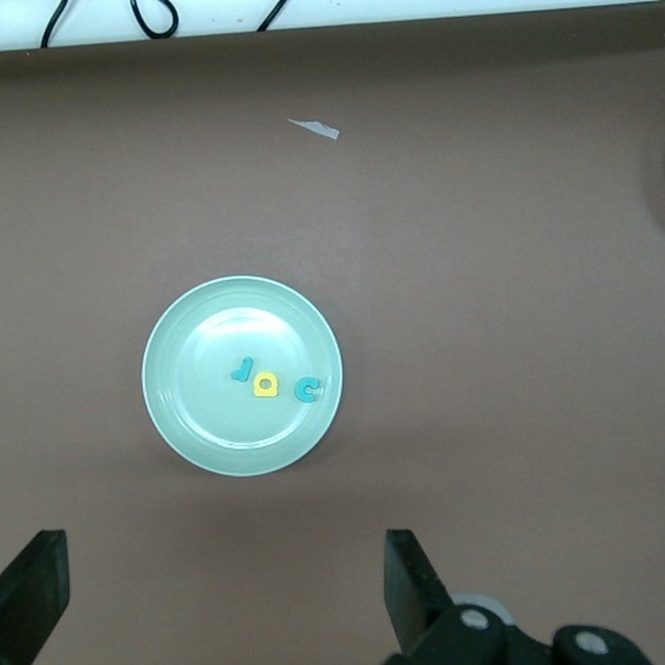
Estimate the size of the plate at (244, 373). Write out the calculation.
True span ~ 19.7 cm
Opposite edges: (171, 305), (312, 446)
Span in pixels = sqrt((312 - 171)**2 + (446 - 305)**2) = 199 px
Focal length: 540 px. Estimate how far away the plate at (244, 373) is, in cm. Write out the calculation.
Depth = focal length * true span / span in pixels = 540 * 19.7 / 199 = 53.5 cm
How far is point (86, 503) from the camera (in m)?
0.557
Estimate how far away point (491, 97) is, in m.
0.549
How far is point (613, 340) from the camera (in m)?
0.542
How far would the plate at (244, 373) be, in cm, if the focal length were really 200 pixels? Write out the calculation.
Depth = focal length * true span / span in pixels = 200 * 19.7 / 199 = 19.8 cm
